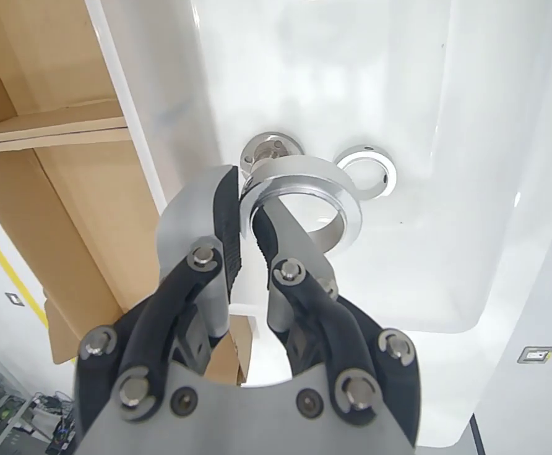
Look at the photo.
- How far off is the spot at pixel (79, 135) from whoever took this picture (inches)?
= 7.5
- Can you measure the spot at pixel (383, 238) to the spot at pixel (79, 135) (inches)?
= 10.5
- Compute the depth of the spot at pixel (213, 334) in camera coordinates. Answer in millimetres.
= 96
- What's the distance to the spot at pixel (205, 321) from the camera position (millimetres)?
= 88
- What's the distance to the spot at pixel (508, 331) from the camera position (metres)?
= 0.337
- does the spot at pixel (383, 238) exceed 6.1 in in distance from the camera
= Yes.
